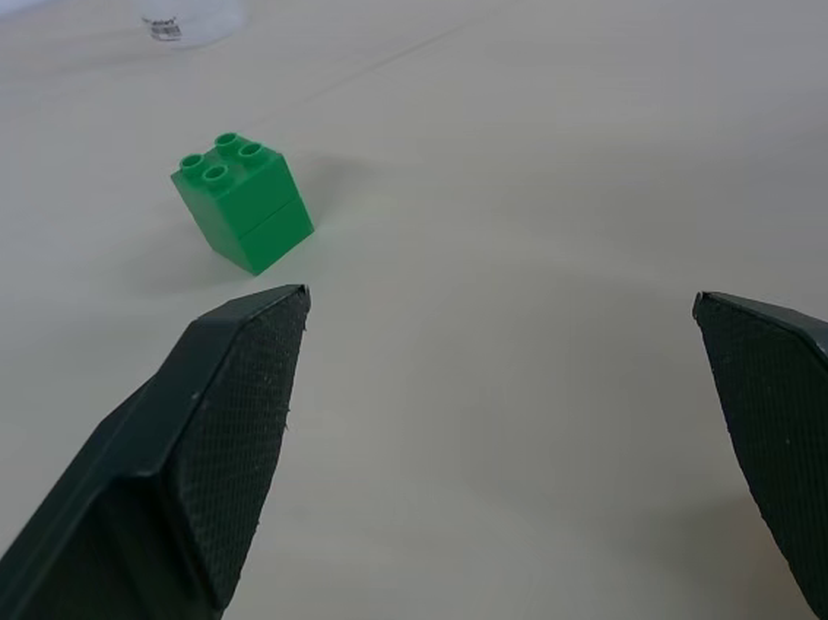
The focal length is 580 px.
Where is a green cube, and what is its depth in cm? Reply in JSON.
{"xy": [237, 188], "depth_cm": 20.7}
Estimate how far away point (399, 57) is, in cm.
36.2
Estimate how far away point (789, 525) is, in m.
0.07
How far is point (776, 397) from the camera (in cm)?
7.7
